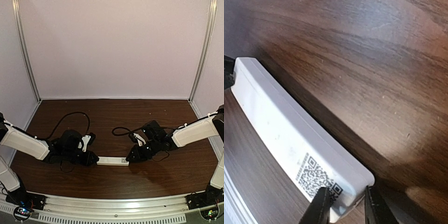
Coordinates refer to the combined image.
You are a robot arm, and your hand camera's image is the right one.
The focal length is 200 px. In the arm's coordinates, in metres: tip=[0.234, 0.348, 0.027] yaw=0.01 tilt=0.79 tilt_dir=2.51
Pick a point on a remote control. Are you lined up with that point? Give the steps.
Remote control: at (283, 125)
Spot straight below the gripper: (347, 195)
Offset right in the picture ≈ -0.040 m
Offset up in the picture ≈ 0.034 m
Picture right, in the arm's axes = (cos(yaw), sin(yaw)) = (cos(0.01), sin(0.01)) = (1.000, 0.010)
Picture up, in the arm's axes = (-sin(yaw), cos(yaw)) = (-0.010, 1.000)
Move = offset right × picture right + offset up × picture up = -0.040 × (1.000, 0.010) + 0.034 × (-0.010, 1.000) = (-0.040, 0.034) m
Goal = tip + move = (0.234, 0.348) + (-0.040, 0.034) = (0.194, 0.382) m
Distance to move = √((-0.040)² + 0.034²) = 0.052 m
Lined up (within 0.02 m)? 0.052 ≥ 0.02, so no
